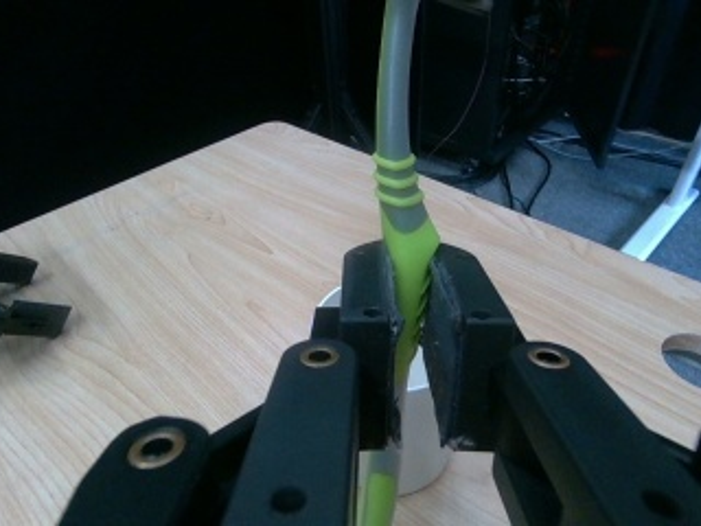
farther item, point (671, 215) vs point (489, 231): point (671, 215)
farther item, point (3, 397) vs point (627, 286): point (627, 286)
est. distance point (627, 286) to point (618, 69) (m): 1.3
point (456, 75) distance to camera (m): 1.5
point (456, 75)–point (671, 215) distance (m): 0.8
